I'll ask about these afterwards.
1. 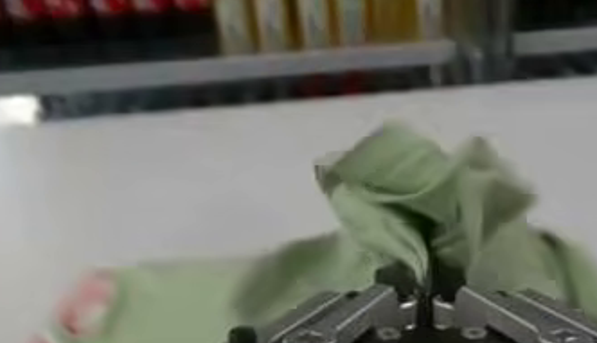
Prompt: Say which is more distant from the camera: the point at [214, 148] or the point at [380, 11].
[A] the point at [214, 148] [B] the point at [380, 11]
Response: B

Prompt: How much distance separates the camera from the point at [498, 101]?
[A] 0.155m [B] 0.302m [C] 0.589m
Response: C

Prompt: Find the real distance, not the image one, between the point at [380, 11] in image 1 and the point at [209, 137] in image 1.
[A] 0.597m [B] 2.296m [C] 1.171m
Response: A

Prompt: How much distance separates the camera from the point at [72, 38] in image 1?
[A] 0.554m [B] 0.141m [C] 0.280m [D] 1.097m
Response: D

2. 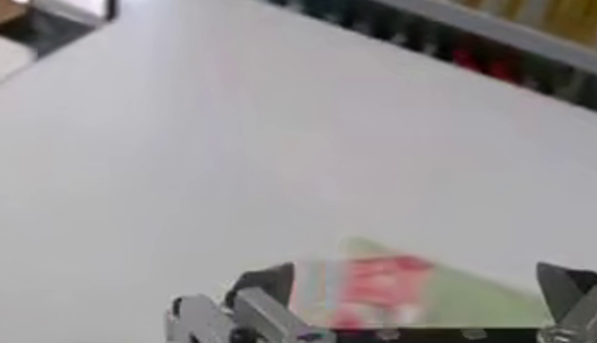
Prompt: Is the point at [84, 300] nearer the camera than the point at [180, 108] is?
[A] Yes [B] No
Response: A

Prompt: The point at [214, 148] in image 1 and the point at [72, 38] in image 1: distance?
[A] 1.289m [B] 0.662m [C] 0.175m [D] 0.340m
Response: B

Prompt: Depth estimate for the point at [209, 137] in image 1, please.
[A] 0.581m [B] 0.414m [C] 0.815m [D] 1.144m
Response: A

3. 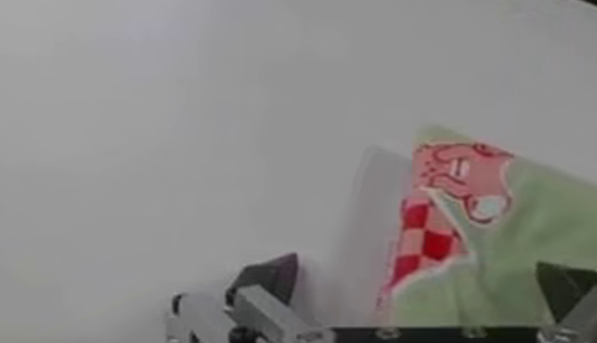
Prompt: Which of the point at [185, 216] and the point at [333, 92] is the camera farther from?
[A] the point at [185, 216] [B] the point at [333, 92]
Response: B

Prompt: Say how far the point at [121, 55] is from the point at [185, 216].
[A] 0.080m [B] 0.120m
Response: B

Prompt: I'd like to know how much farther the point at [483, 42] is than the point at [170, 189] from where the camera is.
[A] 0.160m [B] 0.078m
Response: A

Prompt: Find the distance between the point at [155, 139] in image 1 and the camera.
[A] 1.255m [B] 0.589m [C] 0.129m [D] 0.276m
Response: B

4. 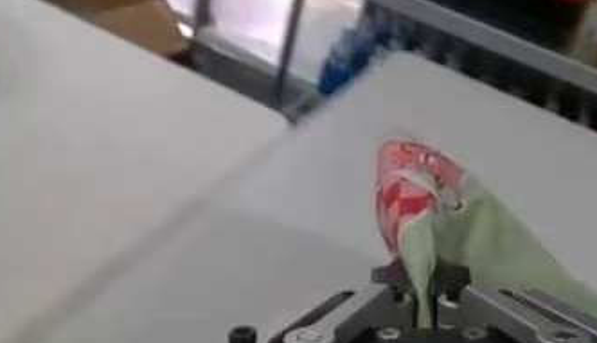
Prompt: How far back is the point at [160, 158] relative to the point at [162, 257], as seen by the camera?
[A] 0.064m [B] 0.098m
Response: A

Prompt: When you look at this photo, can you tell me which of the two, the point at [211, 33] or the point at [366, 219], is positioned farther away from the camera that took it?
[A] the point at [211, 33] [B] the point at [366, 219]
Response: A

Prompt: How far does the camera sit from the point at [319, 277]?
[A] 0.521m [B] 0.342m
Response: B

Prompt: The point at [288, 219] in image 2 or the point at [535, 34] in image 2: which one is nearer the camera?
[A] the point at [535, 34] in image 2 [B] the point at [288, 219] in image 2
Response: B

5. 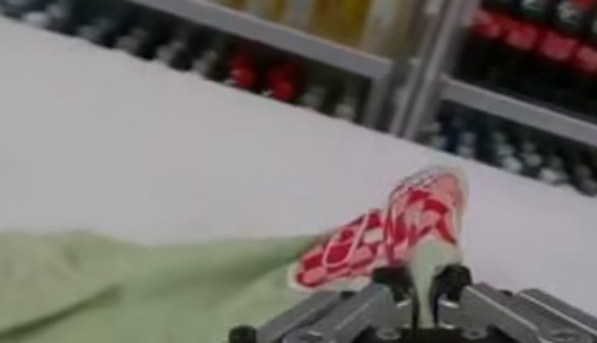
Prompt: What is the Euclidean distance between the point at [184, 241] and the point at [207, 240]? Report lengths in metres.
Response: 0.016m

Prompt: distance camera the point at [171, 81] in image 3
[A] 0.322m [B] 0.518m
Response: A

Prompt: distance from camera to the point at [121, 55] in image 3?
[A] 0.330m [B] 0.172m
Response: A

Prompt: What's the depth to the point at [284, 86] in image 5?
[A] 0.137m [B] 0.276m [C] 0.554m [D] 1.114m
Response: D

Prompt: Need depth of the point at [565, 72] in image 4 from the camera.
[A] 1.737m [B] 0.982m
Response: B

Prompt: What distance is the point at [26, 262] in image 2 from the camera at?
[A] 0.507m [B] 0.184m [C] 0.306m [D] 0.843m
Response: C

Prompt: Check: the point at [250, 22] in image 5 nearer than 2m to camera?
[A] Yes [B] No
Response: A

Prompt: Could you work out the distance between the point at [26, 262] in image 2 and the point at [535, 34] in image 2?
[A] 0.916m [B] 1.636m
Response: A

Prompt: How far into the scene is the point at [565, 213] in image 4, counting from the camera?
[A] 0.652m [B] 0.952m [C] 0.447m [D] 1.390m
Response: C

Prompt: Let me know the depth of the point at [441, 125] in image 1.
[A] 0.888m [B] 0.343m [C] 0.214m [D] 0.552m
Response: D

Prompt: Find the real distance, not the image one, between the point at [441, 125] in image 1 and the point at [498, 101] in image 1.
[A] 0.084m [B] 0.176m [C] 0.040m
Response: A

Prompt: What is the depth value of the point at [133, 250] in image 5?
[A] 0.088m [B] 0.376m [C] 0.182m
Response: B

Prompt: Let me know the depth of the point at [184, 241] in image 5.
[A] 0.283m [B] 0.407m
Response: B

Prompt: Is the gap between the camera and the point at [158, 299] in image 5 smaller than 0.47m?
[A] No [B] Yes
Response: B

